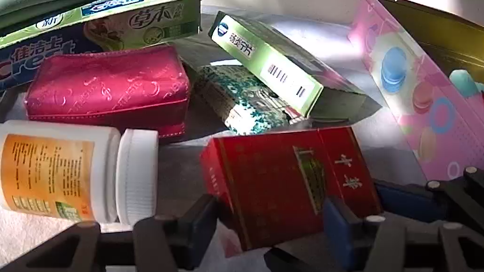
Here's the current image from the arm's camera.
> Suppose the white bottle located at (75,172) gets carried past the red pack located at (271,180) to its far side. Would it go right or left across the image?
Right
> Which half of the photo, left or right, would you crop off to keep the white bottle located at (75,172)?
Right
